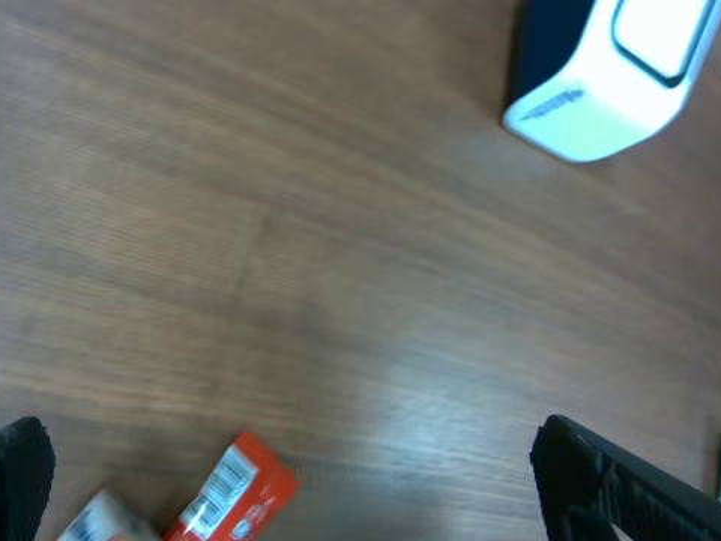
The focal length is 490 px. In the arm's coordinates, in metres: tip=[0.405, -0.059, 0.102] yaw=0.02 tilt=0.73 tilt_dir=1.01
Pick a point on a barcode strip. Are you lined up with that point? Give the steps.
Barcode strip: at (229, 481)
Going straight down, the gripper lands at: (169, 388)
Error right in the image: about 0.023 m
Error up in the image: about -0.036 m
Image right, in the arm's axes = (cos(yaw), sin(yaw)) = (cos(0.02), sin(0.02)) = (1.000, 0.020)
Image up, in the arm's axes = (-sin(yaw), cos(yaw)) = (-0.020, 1.000)
Move = error right * image right + error up * image up = 0.023 * (1.000, 0.020) + (-0.036) * (-0.020, 1.000) = (0.024, -0.036) m
Target = tip + move = (0.405, -0.059) + (0.024, -0.036) = (0.429, -0.095) m
Length of the move = sqrt(0.024^2 + (-0.036)^2) = 0.043 m
Lined up (within 0.02 m)? 0.043 >= 0.02, so no
